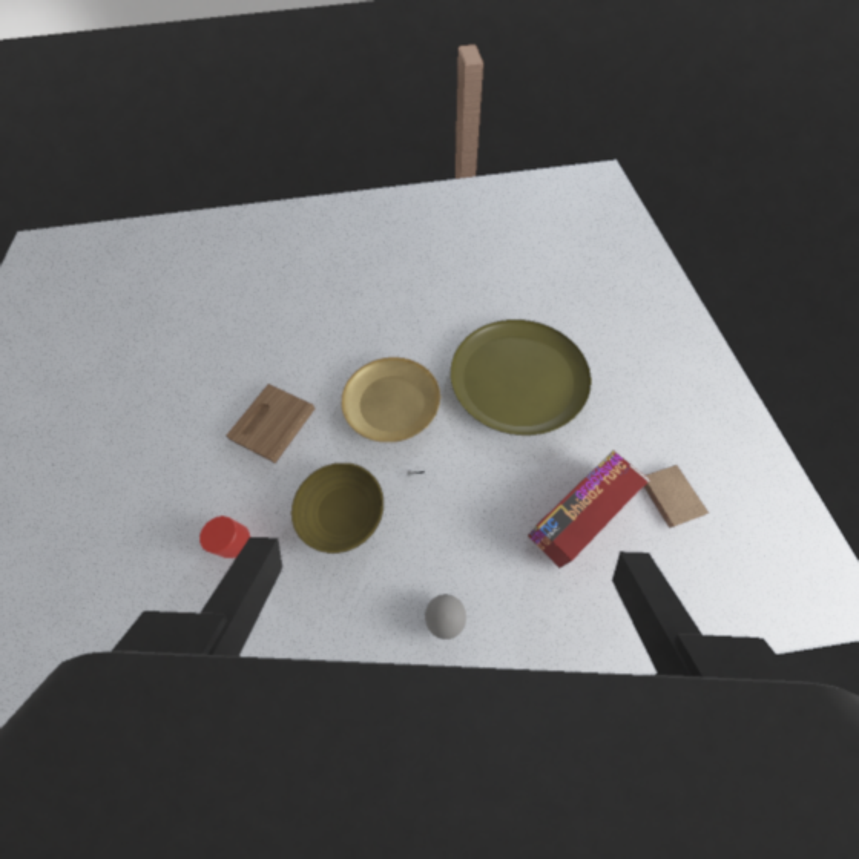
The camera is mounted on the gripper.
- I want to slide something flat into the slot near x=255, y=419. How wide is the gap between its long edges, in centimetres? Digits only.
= 1.7
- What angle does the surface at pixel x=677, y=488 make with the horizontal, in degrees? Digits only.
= 0
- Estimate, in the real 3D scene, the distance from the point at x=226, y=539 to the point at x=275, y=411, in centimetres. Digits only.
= 17.5
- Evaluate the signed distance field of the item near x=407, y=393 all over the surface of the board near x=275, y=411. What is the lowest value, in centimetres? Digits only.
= 3.9
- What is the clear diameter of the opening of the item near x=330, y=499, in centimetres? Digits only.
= 10.1
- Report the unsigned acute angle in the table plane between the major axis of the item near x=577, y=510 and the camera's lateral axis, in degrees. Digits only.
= 41
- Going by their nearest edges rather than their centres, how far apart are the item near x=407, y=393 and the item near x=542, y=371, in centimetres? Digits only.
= 1.7
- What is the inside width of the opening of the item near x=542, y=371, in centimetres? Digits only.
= 18.8
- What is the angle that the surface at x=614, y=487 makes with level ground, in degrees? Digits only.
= 0
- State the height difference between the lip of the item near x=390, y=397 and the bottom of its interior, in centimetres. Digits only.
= 1.5
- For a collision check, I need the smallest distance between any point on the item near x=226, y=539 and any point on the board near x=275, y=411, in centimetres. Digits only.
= 8.2
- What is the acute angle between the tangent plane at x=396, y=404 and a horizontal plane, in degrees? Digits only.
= 0
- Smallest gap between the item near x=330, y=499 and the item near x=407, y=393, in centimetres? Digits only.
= 4.1
